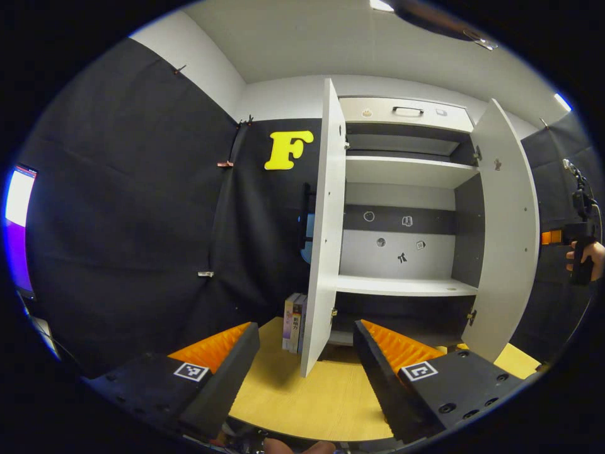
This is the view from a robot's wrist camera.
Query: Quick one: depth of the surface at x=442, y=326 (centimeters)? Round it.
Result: Approximately 55 cm.
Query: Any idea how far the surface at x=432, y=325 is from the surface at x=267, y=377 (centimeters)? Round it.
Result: I'd say 64 cm.
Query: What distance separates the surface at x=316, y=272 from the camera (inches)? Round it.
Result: I'd estimate 13 in.
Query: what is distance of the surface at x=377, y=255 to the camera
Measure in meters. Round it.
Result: Depth: 0.81 m.
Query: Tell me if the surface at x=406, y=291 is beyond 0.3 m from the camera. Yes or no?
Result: Yes
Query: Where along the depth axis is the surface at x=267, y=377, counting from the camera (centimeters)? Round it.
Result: Roughly 43 cm.
